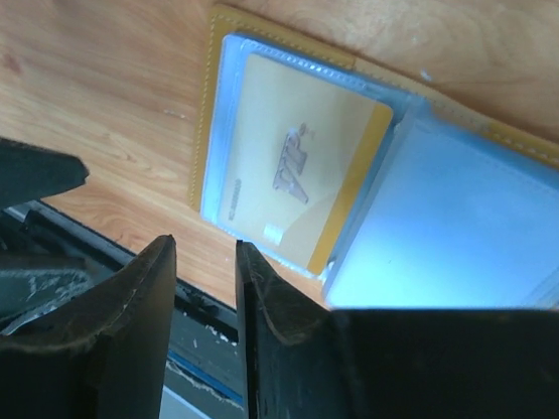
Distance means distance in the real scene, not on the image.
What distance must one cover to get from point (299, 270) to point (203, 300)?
0.109 m

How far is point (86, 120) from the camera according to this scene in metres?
0.234

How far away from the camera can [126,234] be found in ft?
0.908

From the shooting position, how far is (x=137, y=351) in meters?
0.087

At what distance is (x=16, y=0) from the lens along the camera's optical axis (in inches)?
8.19

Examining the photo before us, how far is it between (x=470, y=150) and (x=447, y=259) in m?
0.038

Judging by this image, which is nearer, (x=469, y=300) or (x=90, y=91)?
(x=469, y=300)

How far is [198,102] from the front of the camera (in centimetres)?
18.5

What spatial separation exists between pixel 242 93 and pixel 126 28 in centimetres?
7.0

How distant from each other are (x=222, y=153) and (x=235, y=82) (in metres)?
0.033

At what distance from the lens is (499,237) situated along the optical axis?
13.2 centimetres

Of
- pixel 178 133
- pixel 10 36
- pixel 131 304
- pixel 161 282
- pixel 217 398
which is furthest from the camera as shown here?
pixel 217 398

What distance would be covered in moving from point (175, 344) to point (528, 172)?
0.276 metres

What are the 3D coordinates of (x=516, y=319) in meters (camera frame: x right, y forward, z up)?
(0.018, 0.037, -0.009)

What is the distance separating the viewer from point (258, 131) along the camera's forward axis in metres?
0.165

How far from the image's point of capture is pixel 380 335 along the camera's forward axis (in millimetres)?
35

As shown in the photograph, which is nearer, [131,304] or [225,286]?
[131,304]

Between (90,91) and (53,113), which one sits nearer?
(90,91)

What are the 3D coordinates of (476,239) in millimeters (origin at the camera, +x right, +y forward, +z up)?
(57, 136, -9)

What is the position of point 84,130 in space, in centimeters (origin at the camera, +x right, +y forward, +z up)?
(-11.5, 24.0, 4.7)

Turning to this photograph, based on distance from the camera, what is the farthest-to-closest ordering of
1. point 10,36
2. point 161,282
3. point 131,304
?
point 10,36, point 161,282, point 131,304

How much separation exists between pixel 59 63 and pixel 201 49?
4.00 inches

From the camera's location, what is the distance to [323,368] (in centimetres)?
4.0
